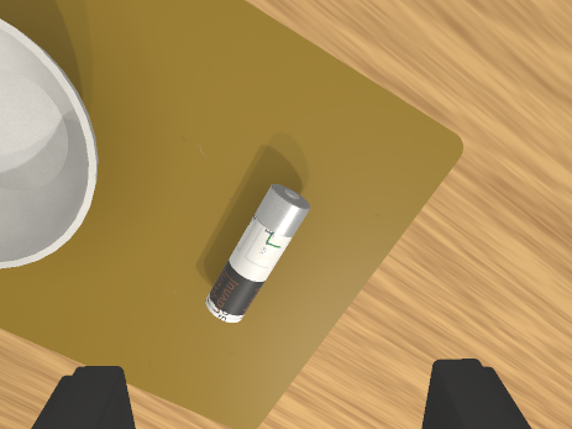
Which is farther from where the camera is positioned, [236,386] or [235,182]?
[236,386]

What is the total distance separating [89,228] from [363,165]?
140 mm

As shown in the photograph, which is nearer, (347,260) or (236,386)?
(347,260)

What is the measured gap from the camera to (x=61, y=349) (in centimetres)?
24.3

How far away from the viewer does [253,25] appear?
0.596 ft

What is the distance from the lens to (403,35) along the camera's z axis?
18.3 centimetres

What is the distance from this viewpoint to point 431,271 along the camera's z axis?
0.225 meters

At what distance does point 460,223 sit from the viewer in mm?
215

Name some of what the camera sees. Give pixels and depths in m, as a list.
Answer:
- battery [257,252]: 0.198 m

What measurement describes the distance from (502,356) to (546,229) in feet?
0.259

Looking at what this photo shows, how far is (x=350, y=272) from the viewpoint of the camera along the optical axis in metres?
0.225

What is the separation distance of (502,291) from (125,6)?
227 millimetres

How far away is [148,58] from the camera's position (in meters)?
0.187

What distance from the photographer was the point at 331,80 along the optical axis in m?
0.190

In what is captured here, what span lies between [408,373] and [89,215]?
19.5 cm

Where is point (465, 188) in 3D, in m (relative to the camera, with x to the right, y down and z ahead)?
(0.086, -0.013, 0.208)

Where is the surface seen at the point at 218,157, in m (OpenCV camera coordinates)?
(-0.032, -0.027, 0.203)
